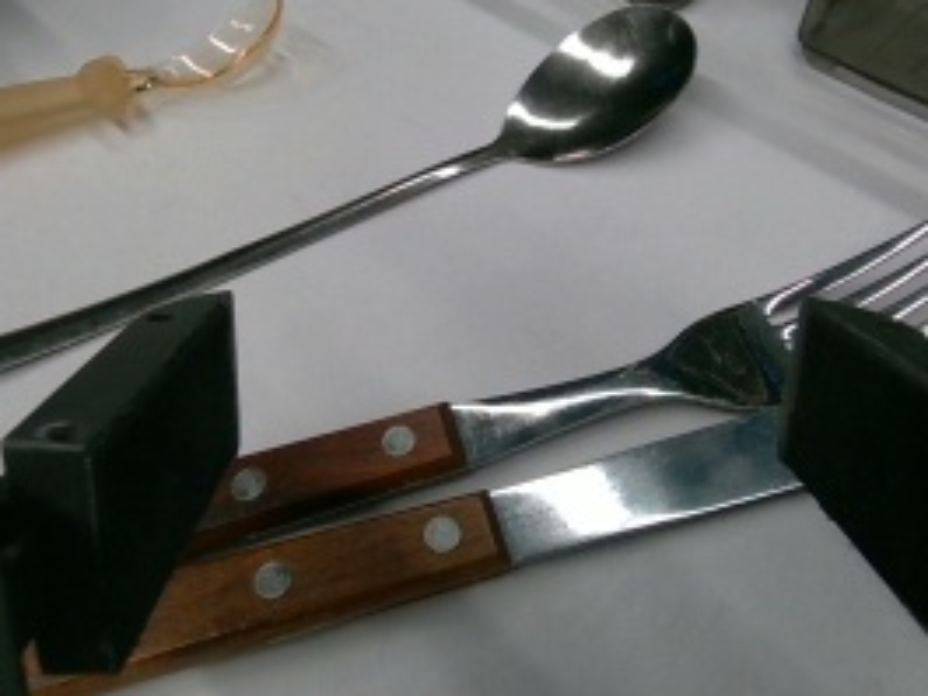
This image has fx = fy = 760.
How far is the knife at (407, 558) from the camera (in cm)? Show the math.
Physical size ≈ 1.3 cm
Opposite edges: (394, 514), (418, 594)
Size in pixels = √((418 - 394)² + (594 - 514)²) = 84 px
Distance from the camera = focal length × physical size / size in pixels = 760 × 1.3 / 84 = 11.8 cm
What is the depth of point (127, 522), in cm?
6.7
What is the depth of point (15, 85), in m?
0.210
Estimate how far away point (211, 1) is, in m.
0.248
